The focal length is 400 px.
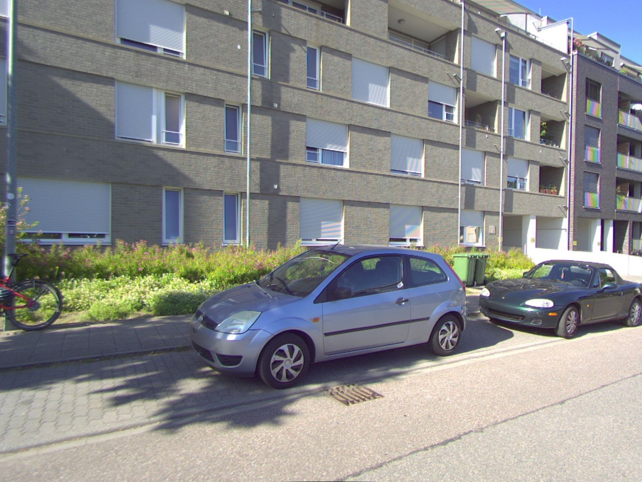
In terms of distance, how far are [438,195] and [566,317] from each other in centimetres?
1326

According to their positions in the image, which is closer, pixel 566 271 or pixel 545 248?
pixel 566 271

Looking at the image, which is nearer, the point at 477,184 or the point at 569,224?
the point at 477,184

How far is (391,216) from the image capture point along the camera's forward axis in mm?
18124

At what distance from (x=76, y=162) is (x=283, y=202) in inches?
266

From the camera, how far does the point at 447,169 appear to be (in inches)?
778

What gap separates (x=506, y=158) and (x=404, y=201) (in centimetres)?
817

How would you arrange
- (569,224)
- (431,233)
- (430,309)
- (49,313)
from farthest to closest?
(569,224)
(431,233)
(49,313)
(430,309)

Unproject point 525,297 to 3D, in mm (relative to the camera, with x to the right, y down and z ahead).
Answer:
(3522, 931, 6721)

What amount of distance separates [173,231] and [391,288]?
34.4ft

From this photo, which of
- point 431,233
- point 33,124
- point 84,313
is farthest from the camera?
point 431,233

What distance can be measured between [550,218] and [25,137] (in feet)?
89.5

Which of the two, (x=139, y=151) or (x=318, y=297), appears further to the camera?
(x=139, y=151)

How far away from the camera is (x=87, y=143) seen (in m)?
12.0

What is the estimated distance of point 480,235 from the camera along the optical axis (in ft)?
69.7

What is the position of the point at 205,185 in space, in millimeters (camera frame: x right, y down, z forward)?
(-3975, -1836, 13739)

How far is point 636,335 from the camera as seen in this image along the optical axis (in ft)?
21.7

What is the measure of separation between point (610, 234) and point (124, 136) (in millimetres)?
32845

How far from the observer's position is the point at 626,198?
1131 inches

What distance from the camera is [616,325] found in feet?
24.4

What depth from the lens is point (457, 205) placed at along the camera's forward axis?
20146 millimetres

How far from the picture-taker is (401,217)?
60.6 feet

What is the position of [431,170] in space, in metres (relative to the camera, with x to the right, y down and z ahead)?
(5.40, -3.28, 19.18)
